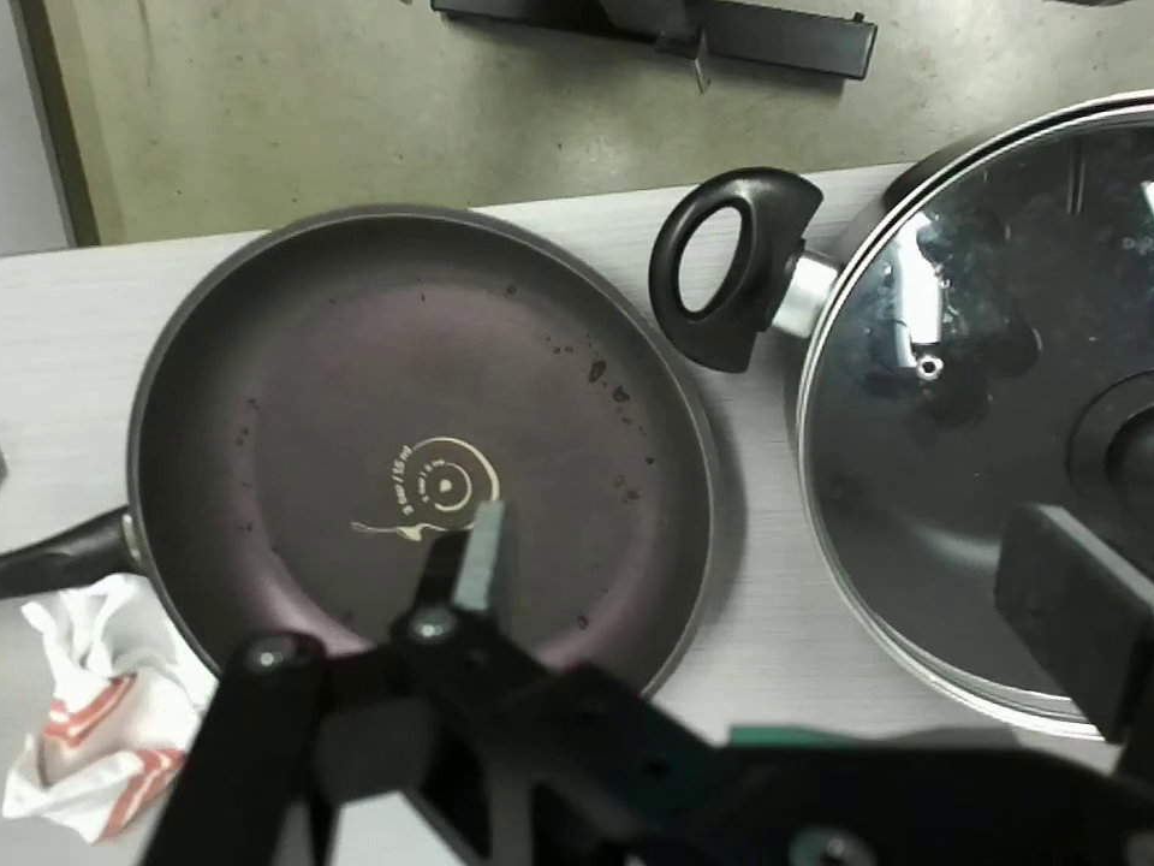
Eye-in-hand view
Operator: Would a ruler show the pot handle at pixel (765,266) as wider than 0.097 m? (Y/N)
Robot: N
Operator: How long is the pot handle at pixel (765,266) at its longest point?
Robot: 0.079 m
Operator: how far away is the pan at pixel (421,444) from the camera in this shot
Robot: 0.505 m
